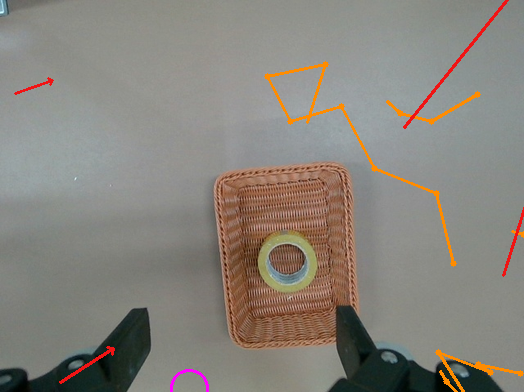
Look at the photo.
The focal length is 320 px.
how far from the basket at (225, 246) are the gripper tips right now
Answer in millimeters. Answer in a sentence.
The fingertips are 426 mm from the basket at (225, 246).

